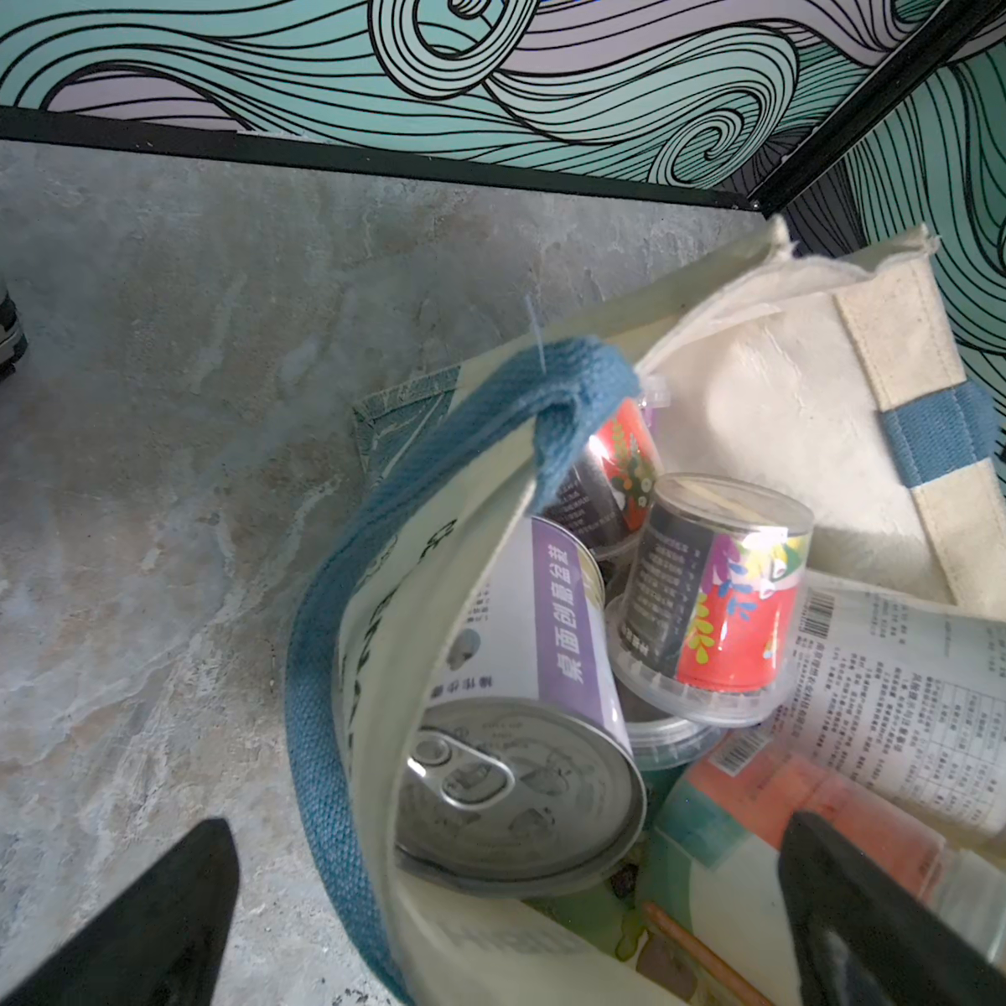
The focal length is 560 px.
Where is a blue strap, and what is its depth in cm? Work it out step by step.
Pixel: (946, 427)
Edges: (930, 394), (957, 467)
Size in pixels = sqrt((957 - 930)^2 + (467 - 394)^2) = 78 px
True size: about 3.6 cm
Depth = focal length * true size / size in pixels = 560 * 3.6 / 78 = 25.8 cm
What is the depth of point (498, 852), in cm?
15.5
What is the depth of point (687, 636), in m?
0.190
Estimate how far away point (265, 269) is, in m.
0.331
